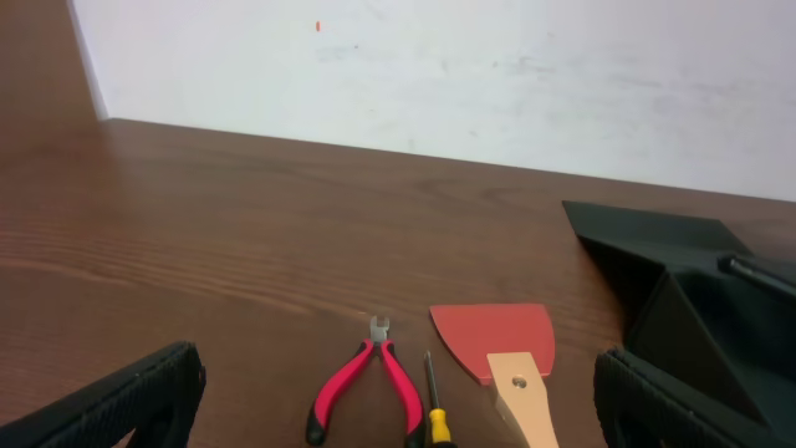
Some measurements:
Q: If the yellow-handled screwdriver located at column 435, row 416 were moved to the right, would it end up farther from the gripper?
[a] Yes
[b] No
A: [a] Yes
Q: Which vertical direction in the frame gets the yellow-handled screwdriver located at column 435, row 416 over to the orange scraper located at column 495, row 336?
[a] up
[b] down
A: [a] up
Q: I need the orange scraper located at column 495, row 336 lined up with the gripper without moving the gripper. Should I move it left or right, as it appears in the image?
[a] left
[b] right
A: [a] left
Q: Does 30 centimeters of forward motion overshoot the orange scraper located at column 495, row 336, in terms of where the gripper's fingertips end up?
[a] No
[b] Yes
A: [b] Yes
